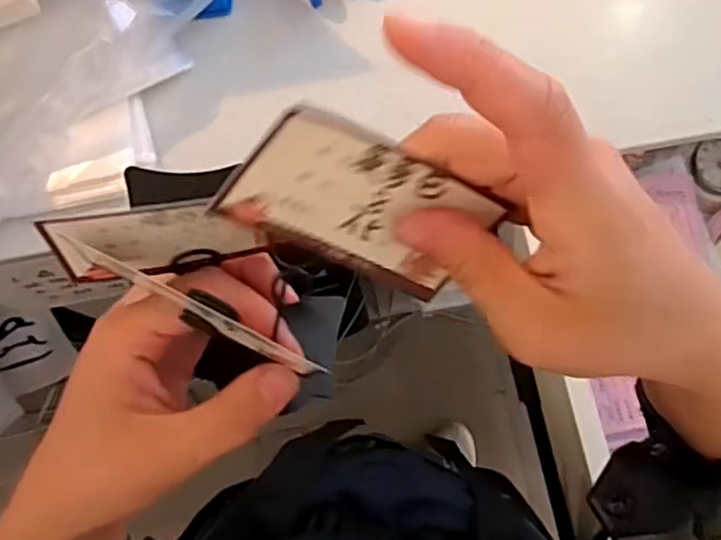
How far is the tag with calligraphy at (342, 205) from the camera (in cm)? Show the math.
Edge pixels: (274, 126), (494, 228)
True size ≈ 7.7 cm
Size in pixels = √((494 - 274)² + (228 - 126)²) = 242 px
Focal length ≈ 670 px
Distance from the camera = focal length · true size / size in pixels = 670 · 7.7 / 242 = 21.3 cm
